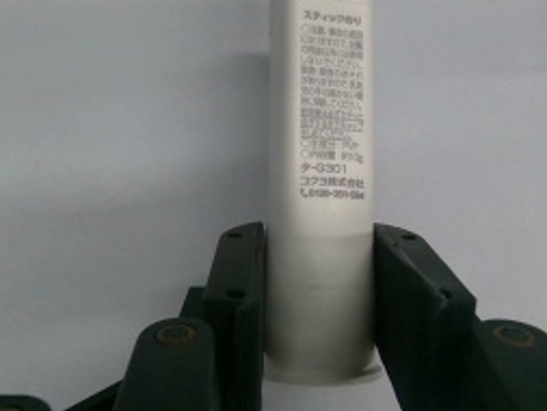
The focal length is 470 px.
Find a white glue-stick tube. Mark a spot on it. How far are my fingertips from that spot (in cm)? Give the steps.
Where the fingertips would meet: pixel (327, 268), depth ≈ 11.2 cm
White glue-stick tube: pixel (318, 232), depth ≈ 9.7 cm
Forward = object depth - fingertip depth = 9.7 - 11.2 = -1.5 cm
Right of the fingertips ≈ -0.3 cm
Down from the fingertips ≈ -0.8 cm
Distance = √(forward² + right² + down²) = √((-1.5)² + (-0.3)² + (-0.8)²) = 1.7 cm
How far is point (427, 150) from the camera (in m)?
0.145
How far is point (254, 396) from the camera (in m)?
0.078
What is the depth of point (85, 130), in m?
0.117
